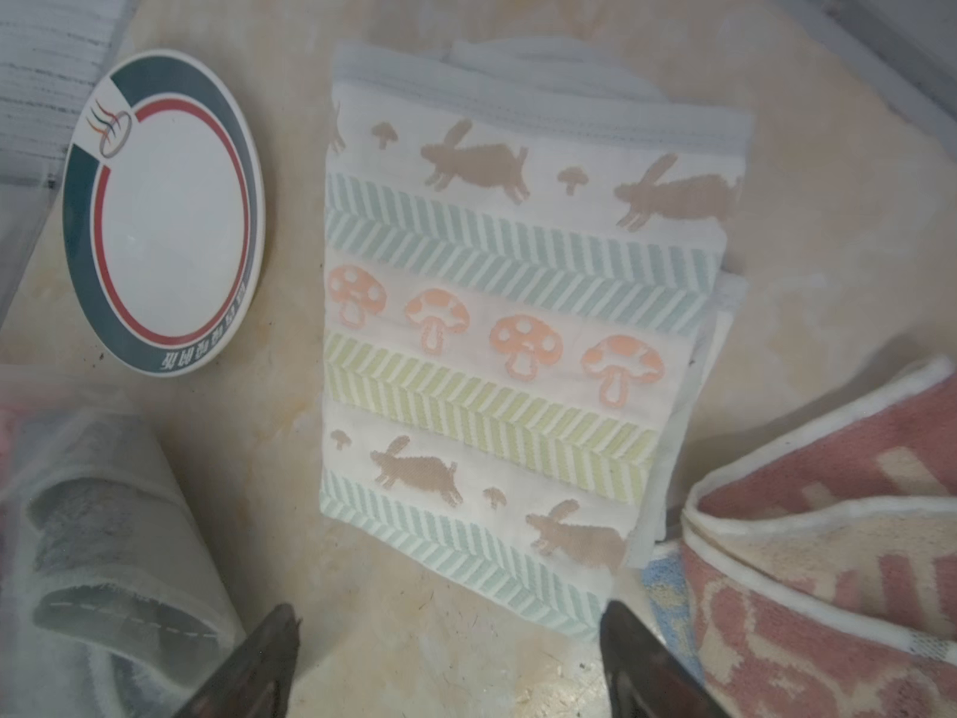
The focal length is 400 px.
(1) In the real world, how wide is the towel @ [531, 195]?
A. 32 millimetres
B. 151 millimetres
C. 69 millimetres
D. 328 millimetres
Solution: B
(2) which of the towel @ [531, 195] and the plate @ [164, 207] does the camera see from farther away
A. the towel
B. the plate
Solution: B
